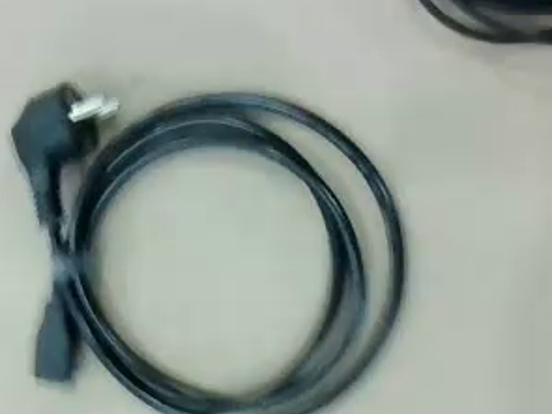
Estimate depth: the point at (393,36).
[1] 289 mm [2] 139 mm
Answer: 1
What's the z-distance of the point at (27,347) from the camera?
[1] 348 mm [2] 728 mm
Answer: 1
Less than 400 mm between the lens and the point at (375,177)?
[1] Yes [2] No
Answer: 1
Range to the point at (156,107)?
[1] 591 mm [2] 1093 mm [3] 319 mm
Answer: 3
